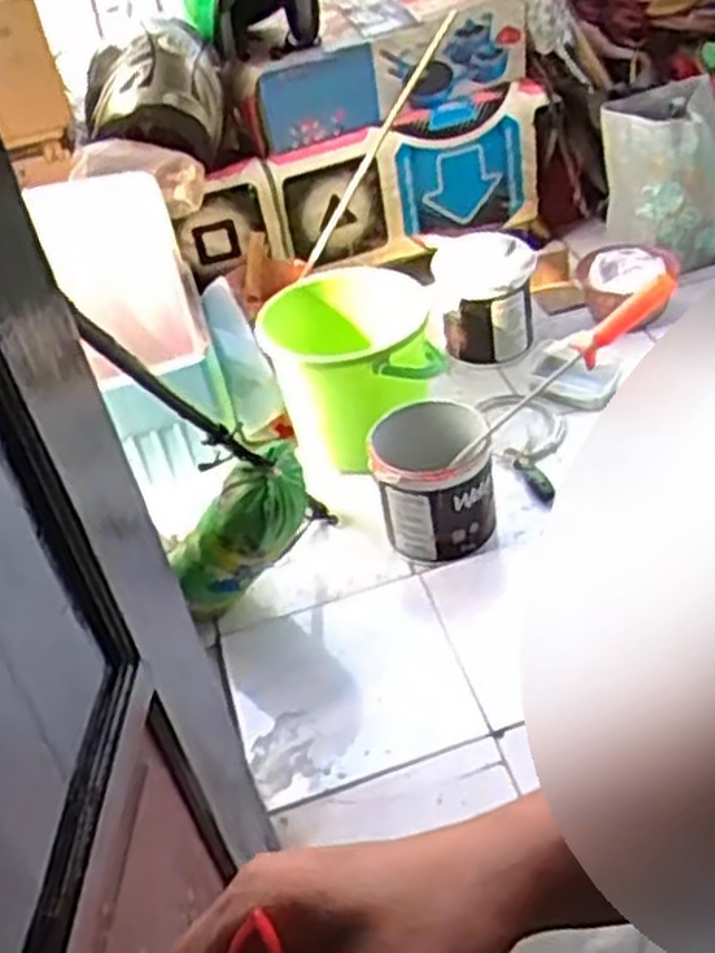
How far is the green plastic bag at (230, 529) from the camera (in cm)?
128.4
